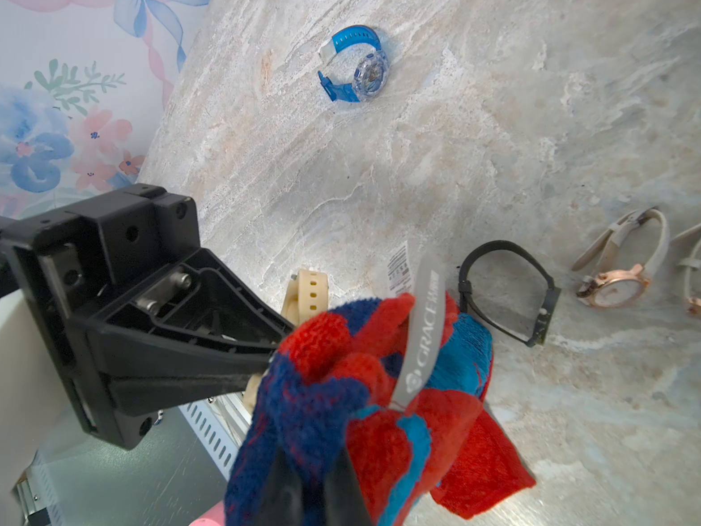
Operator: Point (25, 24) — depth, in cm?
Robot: Roughly 37.2 centimeters.
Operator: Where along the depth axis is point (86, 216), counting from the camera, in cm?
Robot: Roughly 10.1 centimeters.
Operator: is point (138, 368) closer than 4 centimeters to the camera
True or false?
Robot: False.
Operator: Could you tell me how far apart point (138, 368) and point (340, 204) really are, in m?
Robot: Roughly 0.255 meters.
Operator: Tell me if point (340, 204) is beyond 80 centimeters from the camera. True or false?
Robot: False.
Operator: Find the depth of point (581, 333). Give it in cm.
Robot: Roughly 23.8 centimeters.
